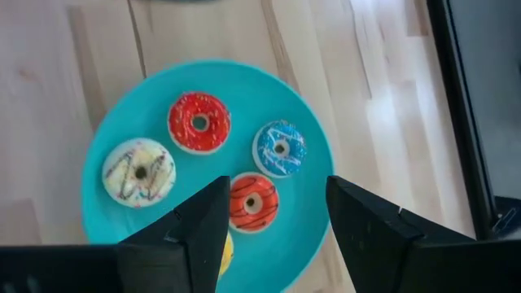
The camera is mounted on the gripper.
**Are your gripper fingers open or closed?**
My gripper fingers are open.

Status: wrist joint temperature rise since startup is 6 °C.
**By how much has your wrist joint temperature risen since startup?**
My wrist joint temperature has risen by 6 °C since startup.

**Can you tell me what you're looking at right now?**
I see a teal plate holding several small toy-like donuts on a light wooden surface, with my black gripper fingers in front of it.

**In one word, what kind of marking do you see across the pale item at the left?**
Stripes

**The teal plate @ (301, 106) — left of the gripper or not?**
No

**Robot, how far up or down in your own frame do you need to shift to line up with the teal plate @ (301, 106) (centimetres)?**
Moving 0.5 cm up aligns it.

